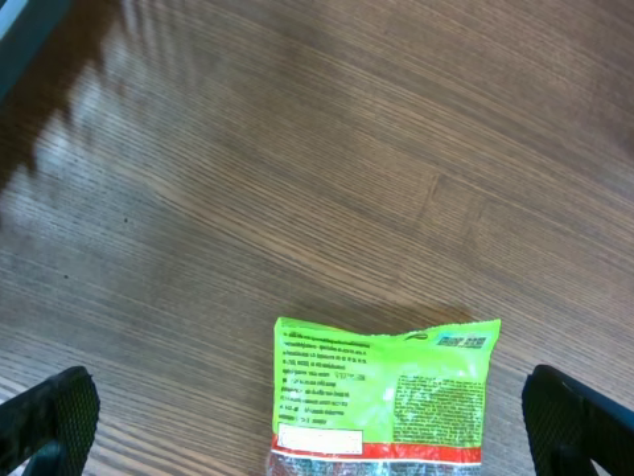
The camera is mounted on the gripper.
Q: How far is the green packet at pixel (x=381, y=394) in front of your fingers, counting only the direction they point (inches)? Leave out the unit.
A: 4.2
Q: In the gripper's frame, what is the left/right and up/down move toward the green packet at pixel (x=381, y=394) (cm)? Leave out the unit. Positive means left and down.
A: (-3.8, 11.2)
